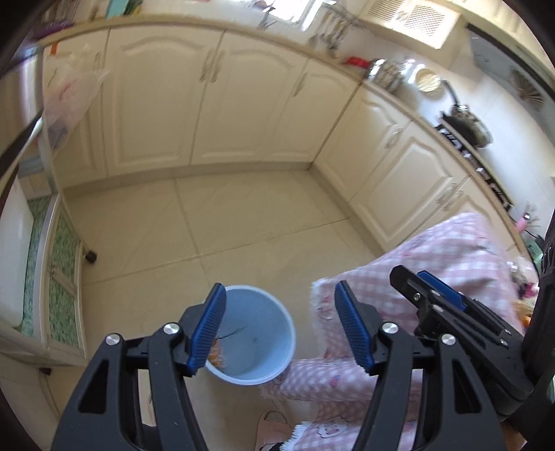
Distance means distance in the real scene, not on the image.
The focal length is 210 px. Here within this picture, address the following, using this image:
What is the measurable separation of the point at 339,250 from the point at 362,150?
24.20 inches

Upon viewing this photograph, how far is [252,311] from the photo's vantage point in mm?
593

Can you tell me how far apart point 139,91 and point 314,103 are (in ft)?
2.907

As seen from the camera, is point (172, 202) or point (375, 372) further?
point (172, 202)

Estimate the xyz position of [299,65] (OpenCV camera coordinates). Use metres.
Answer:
(0.092, -0.779, 0.777)

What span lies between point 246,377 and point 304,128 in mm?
1238

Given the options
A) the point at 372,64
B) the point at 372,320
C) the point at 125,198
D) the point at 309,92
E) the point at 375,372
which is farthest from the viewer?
the point at 372,64

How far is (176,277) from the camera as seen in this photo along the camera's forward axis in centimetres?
72.2

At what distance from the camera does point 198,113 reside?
0.773m

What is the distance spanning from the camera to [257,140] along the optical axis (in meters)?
1.082

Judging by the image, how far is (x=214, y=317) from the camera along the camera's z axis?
97mm

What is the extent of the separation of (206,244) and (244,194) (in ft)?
1.257

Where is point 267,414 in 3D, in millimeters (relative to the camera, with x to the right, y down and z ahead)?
(-41, 614, 523)

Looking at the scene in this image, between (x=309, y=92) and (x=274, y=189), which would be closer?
(x=309, y=92)

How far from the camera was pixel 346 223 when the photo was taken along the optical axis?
4.343 feet

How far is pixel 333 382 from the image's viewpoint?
0.295m

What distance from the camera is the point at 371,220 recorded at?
3.965 ft

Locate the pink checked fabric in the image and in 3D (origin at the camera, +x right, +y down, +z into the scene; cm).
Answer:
(347,378), at (11.0, 23.7, 27.3)
